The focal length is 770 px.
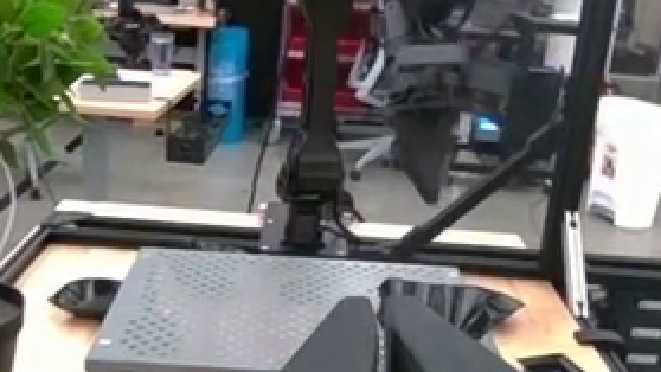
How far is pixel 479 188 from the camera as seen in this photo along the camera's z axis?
107.9cm

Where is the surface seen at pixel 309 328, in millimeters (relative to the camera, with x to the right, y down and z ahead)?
(-18, 118, 635)

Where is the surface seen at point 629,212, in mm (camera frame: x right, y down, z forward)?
(1532, 134, 3966)

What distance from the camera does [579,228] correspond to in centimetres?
109.6

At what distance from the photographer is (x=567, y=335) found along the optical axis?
0.965 meters

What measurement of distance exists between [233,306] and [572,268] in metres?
0.578

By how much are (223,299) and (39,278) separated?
412 millimetres

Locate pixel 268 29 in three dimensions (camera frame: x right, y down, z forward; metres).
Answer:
(-0.376, -0.947, 4.670)

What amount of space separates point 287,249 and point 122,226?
0.839 feet

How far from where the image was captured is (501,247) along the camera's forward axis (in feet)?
3.794

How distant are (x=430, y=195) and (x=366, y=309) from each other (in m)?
0.588

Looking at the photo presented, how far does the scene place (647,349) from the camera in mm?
1156

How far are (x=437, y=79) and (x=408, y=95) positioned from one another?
0.028m

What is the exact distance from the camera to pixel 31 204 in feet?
10.506

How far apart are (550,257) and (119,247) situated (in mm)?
619

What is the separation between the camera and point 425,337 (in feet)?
0.295

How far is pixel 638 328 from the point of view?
1.141 metres

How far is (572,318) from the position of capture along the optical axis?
1011mm
